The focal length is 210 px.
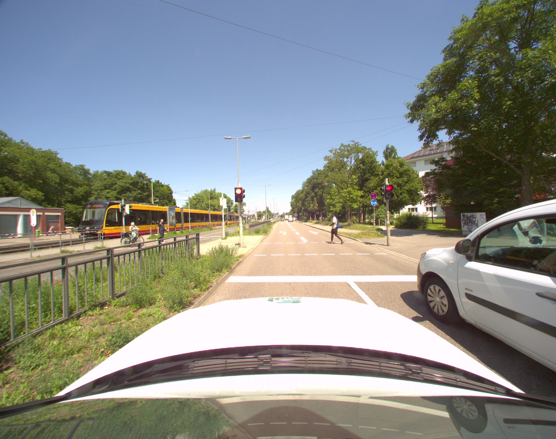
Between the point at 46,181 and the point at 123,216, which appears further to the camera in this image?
the point at 46,181

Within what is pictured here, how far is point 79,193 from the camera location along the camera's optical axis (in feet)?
213

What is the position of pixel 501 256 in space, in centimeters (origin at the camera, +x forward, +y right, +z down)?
(238, 251, 43)

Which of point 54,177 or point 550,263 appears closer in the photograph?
point 550,263

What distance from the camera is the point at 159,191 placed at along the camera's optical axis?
220 feet

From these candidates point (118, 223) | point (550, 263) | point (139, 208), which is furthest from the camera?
point (139, 208)

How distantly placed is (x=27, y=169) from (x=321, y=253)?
68690mm

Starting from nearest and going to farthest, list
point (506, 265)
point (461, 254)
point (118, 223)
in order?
point (506, 265)
point (461, 254)
point (118, 223)

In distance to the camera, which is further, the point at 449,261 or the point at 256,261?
the point at 256,261

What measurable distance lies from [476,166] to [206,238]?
64.6 feet

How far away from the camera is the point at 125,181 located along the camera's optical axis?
53957mm

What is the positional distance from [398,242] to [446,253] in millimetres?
9265

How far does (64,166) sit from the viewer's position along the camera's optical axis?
64.6 metres

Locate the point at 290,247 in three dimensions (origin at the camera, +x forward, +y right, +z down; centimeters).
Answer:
(1040, 42, 146)

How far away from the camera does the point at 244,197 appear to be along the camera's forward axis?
429 inches

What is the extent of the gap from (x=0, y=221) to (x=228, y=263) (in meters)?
30.6

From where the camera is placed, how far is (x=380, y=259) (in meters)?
7.38

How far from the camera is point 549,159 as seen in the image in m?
10.4

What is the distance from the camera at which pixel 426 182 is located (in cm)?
3362

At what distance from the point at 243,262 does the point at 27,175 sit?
6723cm

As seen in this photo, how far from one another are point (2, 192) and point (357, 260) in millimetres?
68222

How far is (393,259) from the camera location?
24.3 ft

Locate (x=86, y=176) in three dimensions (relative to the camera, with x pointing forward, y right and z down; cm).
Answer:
(6858, -6431, -1356)
